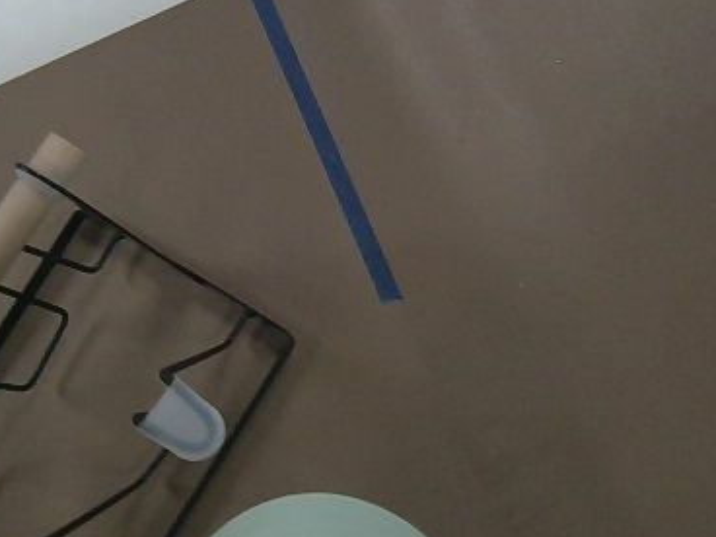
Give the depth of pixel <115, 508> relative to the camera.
0.421 m
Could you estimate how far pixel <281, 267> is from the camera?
0.451 m
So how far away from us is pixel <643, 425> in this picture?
0.443 m
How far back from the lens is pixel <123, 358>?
0.435 m
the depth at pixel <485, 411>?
0.441 m
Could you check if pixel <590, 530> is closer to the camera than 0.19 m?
no
